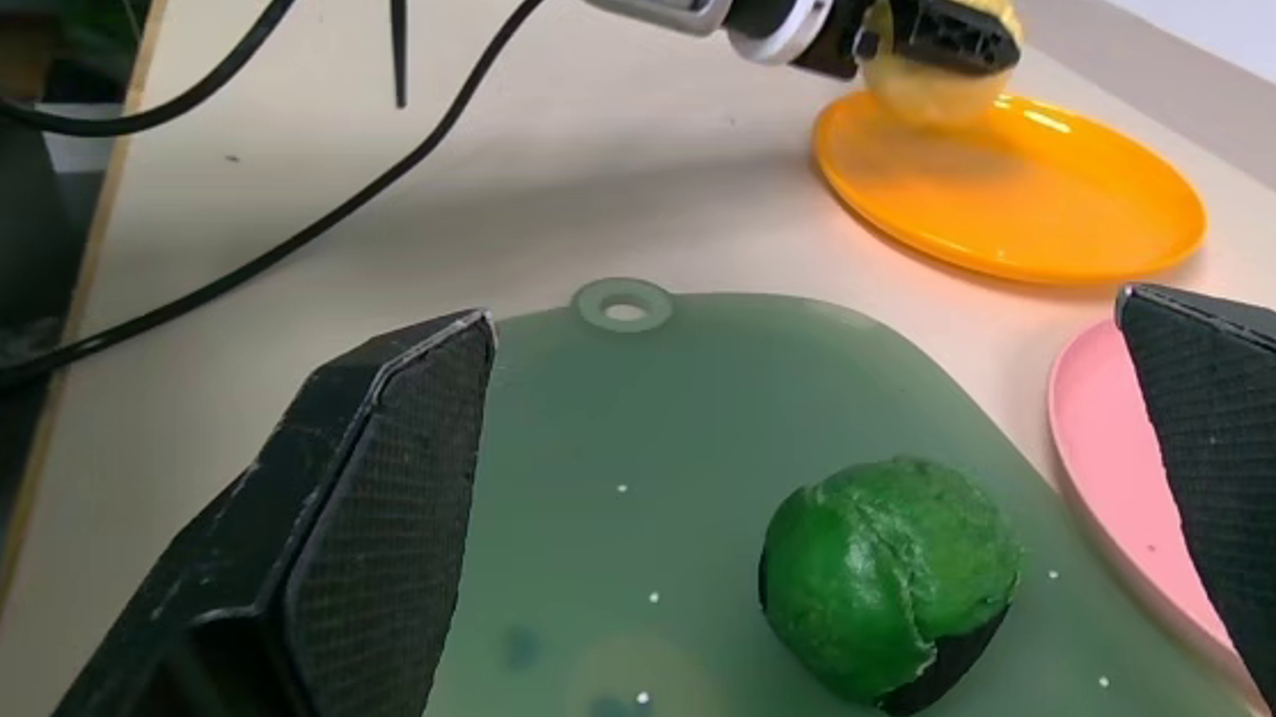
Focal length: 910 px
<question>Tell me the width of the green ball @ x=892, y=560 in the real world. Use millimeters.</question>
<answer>59 millimeters</answer>
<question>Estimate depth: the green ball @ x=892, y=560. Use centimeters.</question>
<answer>20 centimeters</answer>
